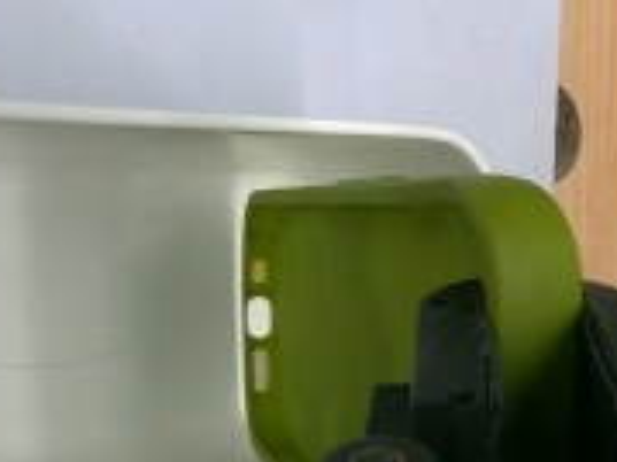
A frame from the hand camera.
Input: Seen from the camera, which is farther off, the spot at <243, 260> or the spot at <494, 253>?
Output: the spot at <243, 260>
Input: Along the optical axis, what's the offset from the spot at <467, 149> to the spot at <501, 160>?
Output: approx. 12 centimetres
Input: Figure out the depth difference between the spot at <436, 49> and the closer spot at <553, 360>
Output: approx. 21 centimetres
